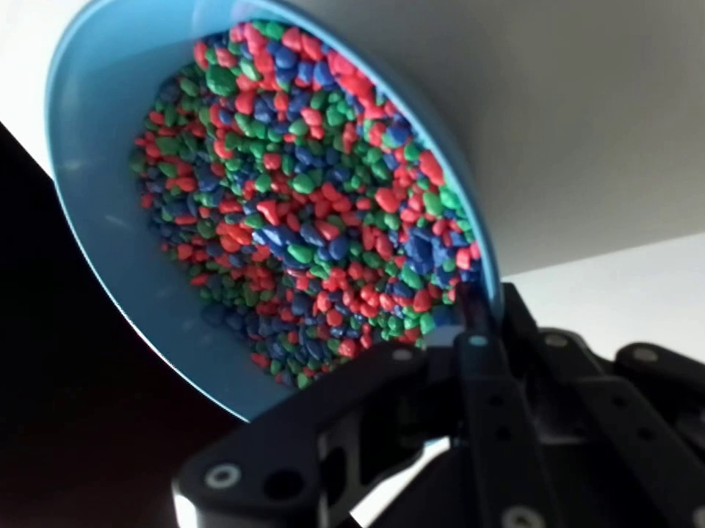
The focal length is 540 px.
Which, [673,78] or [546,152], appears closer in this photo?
[673,78]

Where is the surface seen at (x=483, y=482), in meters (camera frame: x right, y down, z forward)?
(0.018, 0.030, 0.073)

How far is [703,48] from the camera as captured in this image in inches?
5.72

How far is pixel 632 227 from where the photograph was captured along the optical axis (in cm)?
18.2

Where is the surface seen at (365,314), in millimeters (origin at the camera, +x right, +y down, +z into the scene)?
(5, 19, 206)

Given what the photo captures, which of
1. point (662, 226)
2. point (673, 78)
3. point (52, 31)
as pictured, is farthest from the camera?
point (52, 31)

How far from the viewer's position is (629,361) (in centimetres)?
11.5

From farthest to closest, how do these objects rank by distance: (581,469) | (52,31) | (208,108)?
1. (52,31)
2. (208,108)
3. (581,469)

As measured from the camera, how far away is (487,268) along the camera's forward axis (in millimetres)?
138

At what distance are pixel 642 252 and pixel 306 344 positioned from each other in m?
0.13

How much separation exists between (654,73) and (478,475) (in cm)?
13.7

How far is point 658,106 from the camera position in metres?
0.16

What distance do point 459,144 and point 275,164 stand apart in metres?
0.07

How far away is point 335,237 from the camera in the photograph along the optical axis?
197 mm

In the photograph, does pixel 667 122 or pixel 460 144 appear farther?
pixel 460 144

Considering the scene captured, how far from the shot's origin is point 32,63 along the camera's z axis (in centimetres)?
29.3

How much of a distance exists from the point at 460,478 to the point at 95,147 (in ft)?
0.63

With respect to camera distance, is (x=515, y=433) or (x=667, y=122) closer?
(x=515, y=433)

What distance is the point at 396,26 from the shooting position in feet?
0.60

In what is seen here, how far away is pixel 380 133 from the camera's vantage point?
16.8 cm

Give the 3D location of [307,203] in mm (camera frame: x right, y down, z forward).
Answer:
(-16, -22, 199)

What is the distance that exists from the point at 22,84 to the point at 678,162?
0.32 m

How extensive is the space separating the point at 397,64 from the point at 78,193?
5.31 inches
